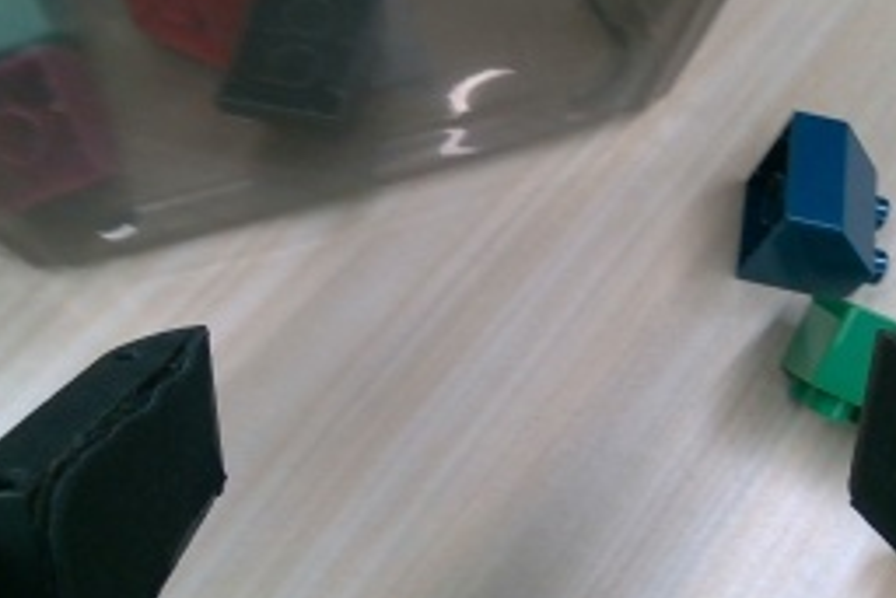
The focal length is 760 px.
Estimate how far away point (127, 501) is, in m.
0.074
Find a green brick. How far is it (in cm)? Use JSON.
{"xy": [834, 358], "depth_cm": 16.2}
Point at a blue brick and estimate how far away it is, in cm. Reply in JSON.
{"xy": [810, 204], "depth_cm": 17.5}
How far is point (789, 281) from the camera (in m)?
0.198
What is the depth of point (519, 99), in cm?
18.9
